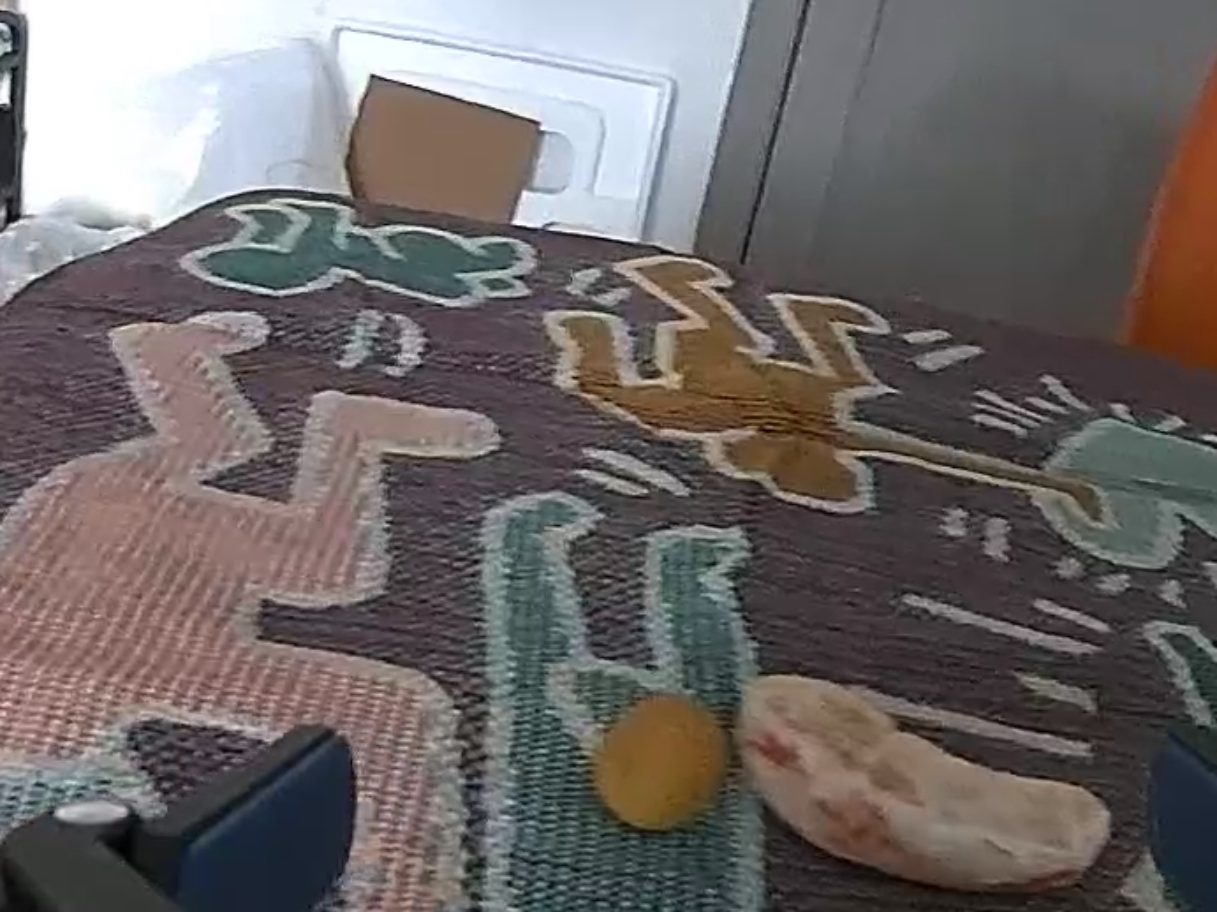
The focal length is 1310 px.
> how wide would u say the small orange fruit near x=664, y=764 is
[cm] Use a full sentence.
The width across the small orange fruit near x=664, y=764 works out to 3.0cm.
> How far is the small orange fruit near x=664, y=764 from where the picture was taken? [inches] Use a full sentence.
The z-distance from the camera to the small orange fruit near x=664, y=764 is 10.2in.
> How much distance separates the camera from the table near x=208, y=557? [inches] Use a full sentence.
The table near x=208, y=557 sits 11.9in from the camera.
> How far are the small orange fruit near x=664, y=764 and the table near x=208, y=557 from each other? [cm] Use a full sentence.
The segment joining the small orange fruit near x=664, y=764 and the table near x=208, y=557 has a length of 13.0cm.
